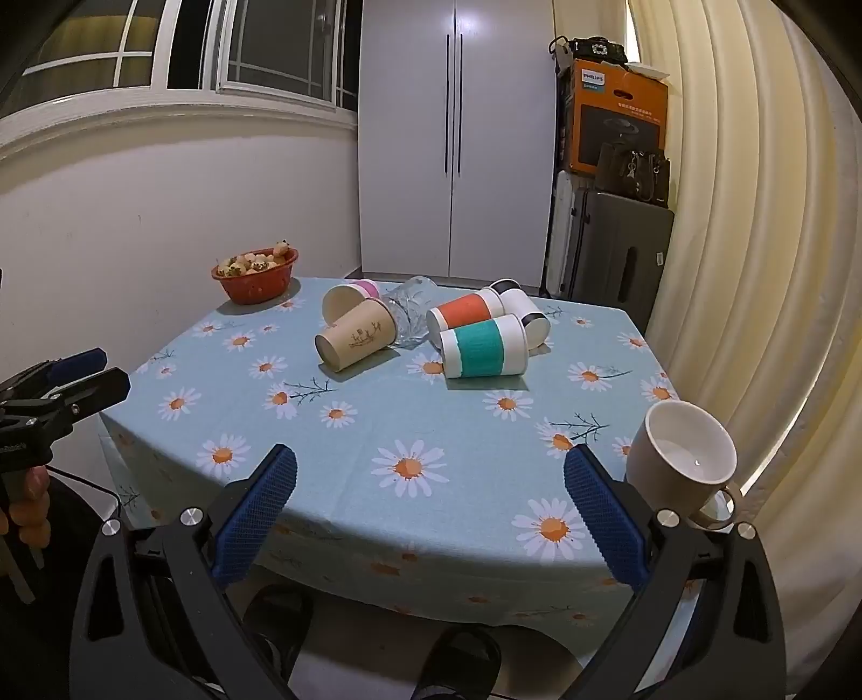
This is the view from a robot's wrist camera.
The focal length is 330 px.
[request] Suppose the photo is turned upside down. Does the beige mug at (689, 477) end up nearer the bottom than the teal-banded cup at (486, 348)?
[reply] no
[request] If the orange-banded cup at (483, 305) were turned to face the beige mug at (689, 477), would it be facing to the left or right in the photo?
[reply] right
[request] A puck slides from the beige mug at (689, 477) horizontally toward the right border of the image. Will it go over the image's central vertical line?
[reply] no
[request] If a depth cutoff kept only the closer of the orange-banded cup at (483, 305) and the beige mug at (689, 477), would the orange-banded cup at (483, 305) be cut out?
[reply] yes
